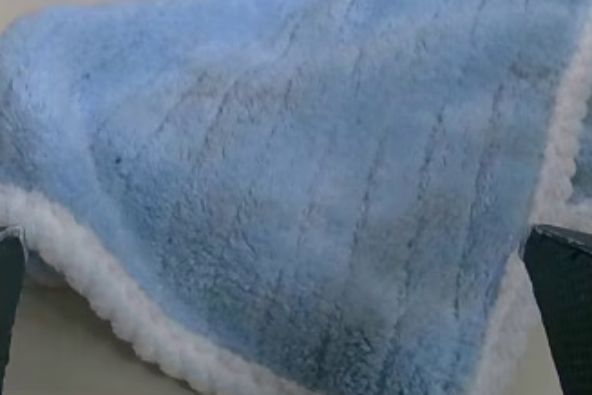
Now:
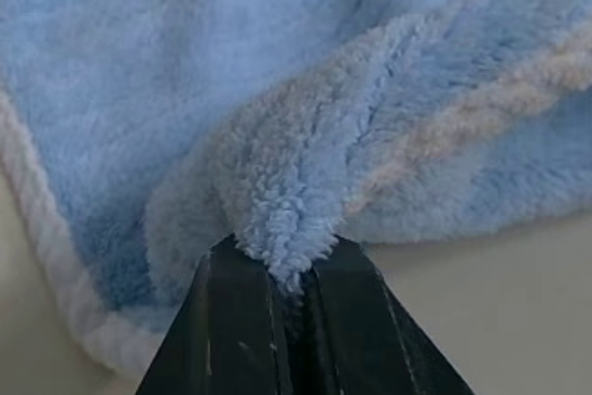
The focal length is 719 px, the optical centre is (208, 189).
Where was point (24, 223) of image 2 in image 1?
out of view
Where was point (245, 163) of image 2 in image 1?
moved
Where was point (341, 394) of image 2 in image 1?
on the gripper
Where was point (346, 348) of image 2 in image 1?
on the gripper
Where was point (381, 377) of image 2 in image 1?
on the gripper
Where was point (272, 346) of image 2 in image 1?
on the gripper
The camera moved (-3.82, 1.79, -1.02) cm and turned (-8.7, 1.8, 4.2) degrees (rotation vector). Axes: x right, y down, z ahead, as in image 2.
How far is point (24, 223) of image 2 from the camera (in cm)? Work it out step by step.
Same point in image 1: out of view, so can't triangulate
Depth ≈ 15.9 cm
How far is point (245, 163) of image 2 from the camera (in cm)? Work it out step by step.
Same point in image 1: it moved, so can't triangulate
Depth ≈ 8.7 cm
